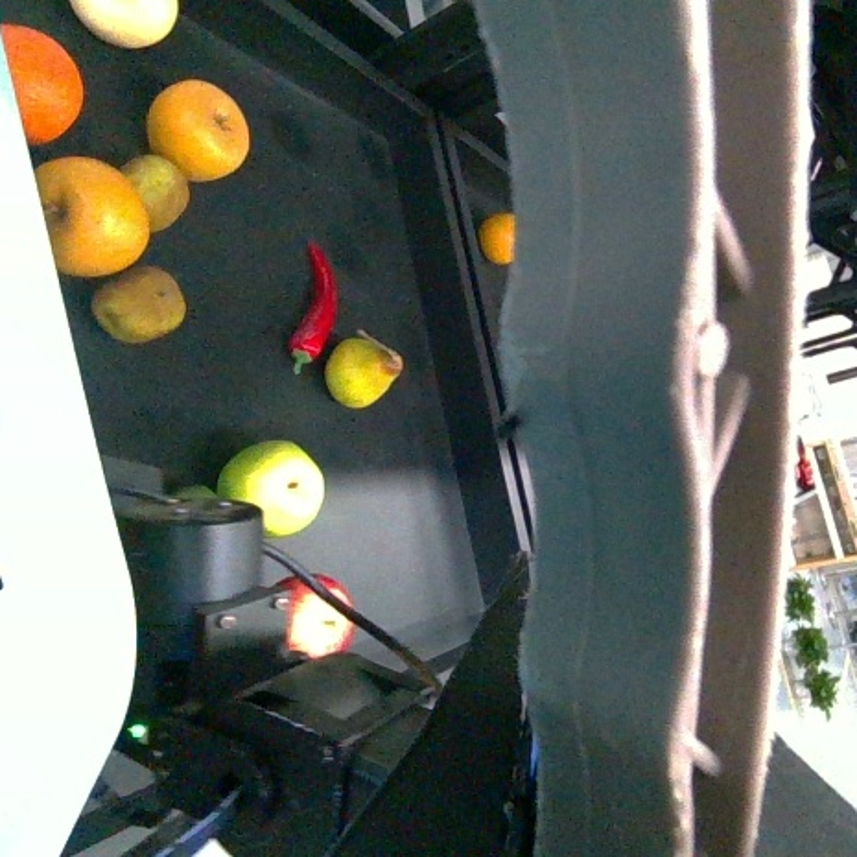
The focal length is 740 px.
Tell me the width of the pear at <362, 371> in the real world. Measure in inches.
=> The pear at <362, 371> is approximately 2.7 inches in width.
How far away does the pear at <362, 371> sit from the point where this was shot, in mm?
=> The distance from the camera to the pear at <362, 371> is 729 millimeters.
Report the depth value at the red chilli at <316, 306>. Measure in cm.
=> The red chilli at <316, 306> appears at a camera distance of 74.1 centimeters.
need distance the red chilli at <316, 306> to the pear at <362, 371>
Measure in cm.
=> The pear at <362, 371> lies at a distance from the red chilli at <316, 306> of about 8.3 centimeters.
